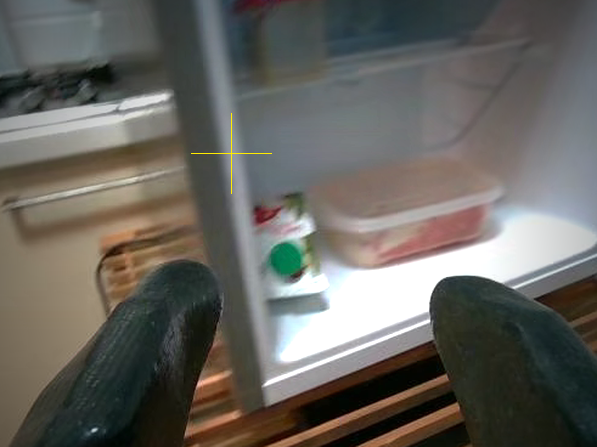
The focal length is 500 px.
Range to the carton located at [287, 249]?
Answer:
Maybe 435mm.
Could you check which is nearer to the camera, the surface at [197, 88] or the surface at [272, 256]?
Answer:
The surface at [197, 88] is closer to the camera.
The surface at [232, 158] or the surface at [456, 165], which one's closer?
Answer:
Should be the surface at [232, 158].
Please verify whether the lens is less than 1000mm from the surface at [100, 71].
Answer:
yes
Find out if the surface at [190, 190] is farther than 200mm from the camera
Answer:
yes
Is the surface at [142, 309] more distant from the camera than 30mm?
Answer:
yes
